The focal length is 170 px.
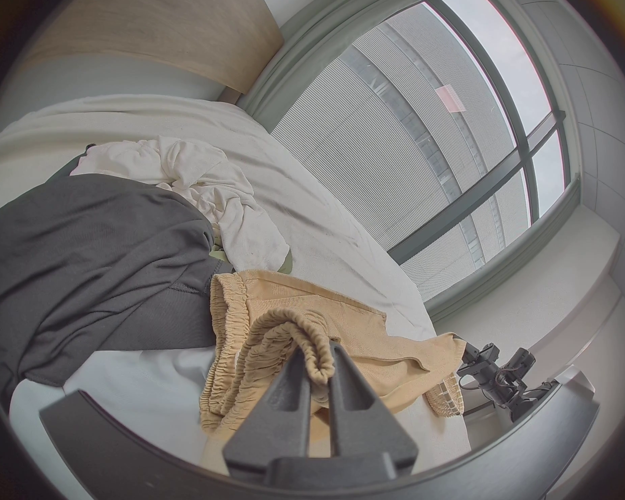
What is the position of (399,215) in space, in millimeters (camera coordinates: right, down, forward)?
(689, -276, 1277)

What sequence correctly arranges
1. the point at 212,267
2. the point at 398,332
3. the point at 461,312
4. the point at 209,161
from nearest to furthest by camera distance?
1. the point at 212,267
2. the point at 209,161
3. the point at 398,332
4. the point at 461,312

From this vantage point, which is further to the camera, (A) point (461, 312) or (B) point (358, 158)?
(A) point (461, 312)

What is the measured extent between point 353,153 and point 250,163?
0.838 m

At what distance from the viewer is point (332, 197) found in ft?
3.139

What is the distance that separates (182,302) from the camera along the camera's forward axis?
0.132m

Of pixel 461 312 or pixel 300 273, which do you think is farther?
pixel 461 312

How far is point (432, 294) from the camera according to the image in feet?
5.114

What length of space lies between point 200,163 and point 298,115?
101.3cm

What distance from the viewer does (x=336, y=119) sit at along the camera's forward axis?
0.933 m

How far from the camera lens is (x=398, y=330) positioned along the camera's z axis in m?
0.510

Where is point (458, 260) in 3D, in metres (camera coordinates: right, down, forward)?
(1.488, 0.107, 1.455)

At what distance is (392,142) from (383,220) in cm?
58.3

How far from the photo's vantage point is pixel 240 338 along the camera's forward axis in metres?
0.128

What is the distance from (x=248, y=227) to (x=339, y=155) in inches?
40.76

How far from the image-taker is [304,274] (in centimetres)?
34.6

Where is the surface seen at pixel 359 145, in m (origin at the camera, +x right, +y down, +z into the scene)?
(0.308, -0.688, 1.019)

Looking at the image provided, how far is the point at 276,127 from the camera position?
953mm

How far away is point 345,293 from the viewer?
0.413m

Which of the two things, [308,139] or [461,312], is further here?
[461,312]

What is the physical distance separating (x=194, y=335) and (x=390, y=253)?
155.2 centimetres

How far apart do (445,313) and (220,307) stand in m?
2.127

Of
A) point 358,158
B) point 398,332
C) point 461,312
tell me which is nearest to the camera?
point 398,332
